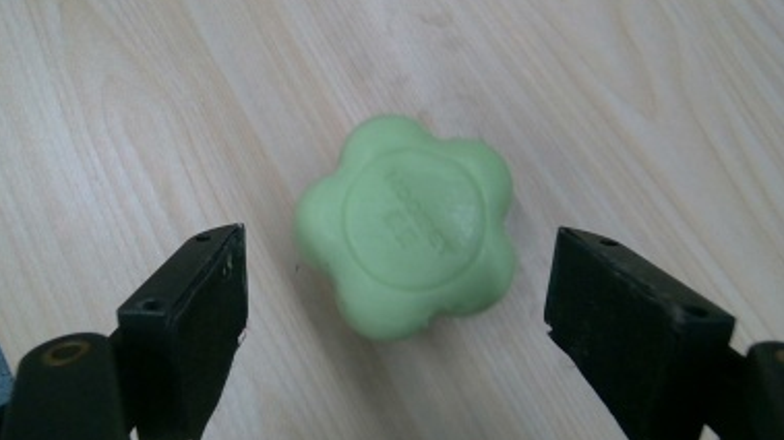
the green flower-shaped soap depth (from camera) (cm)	12.0
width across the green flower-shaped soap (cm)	5.6
